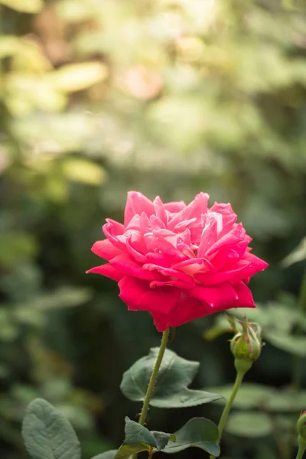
Prompt: Can you estimate how wide the green leaf seen at (165, 382) actually is?
A: 3 cm B: 5 cm
Response: A

Prompt: Measure the width of the rose bloom from the image.
A: 26 cm B: 14 cm C: 8 cm
Response: C

Prompt: How long do you think the rose bud seen at (247, 343) is? No need to be exact.
Response: 2 cm.

Prompt: Before the grasp: does the rose bud seen at (247, 343) fit within a 3 cm grip aperture?
A: No B: Yes
Response: B

